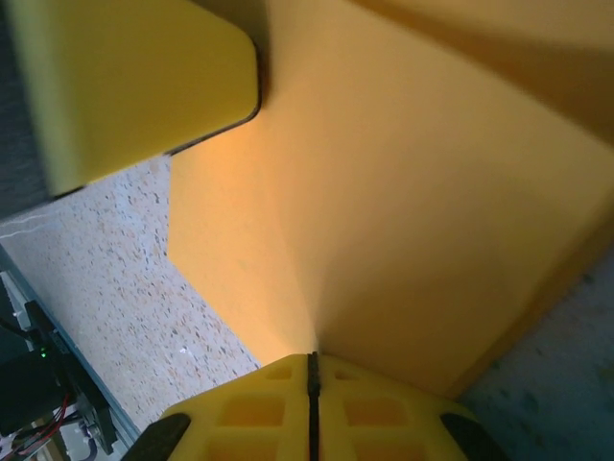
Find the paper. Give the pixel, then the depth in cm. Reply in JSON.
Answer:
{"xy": [403, 192], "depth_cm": 6.4}

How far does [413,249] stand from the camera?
0.066 meters

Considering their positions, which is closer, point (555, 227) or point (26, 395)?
point (555, 227)

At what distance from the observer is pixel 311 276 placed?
8.6cm

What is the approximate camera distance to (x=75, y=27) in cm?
4.9

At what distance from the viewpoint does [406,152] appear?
61mm

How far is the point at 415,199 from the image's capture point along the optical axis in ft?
0.205

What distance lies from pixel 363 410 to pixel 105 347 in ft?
0.794

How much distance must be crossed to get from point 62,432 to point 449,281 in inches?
19.16

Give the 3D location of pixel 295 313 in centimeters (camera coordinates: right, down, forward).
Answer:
(-0.3, 2.0, 9.5)

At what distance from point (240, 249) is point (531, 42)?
0.079m

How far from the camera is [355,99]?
64 mm

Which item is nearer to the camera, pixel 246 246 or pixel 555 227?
pixel 555 227

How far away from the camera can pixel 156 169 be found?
0.122 m

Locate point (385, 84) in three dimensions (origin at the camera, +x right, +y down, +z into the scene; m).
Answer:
(0.012, -0.024, 0.060)

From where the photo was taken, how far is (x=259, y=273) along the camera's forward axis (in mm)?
100

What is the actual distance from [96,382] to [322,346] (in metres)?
0.314

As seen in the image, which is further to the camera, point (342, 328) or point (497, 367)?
point (342, 328)
